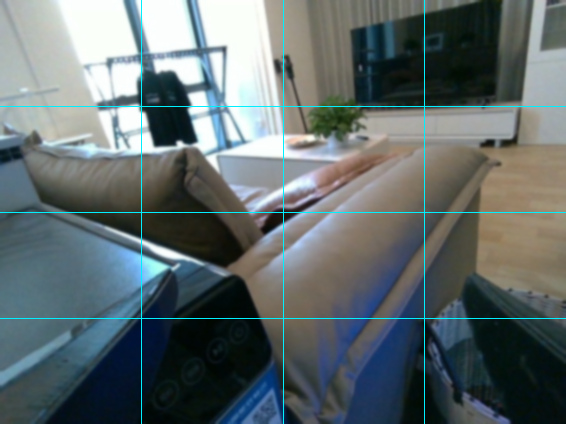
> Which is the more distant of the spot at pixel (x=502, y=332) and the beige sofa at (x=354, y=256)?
the beige sofa at (x=354, y=256)
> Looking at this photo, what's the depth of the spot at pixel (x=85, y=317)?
about 267mm
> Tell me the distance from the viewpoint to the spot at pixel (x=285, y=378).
about 387mm
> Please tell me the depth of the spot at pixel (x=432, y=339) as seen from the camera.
about 673mm
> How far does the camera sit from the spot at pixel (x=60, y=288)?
about 323mm
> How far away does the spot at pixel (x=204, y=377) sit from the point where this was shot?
about 256mm
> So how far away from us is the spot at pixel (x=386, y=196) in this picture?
about 738mm
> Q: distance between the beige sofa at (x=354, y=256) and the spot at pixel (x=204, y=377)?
about 348mm
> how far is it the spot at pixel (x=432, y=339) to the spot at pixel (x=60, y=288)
about 628mm
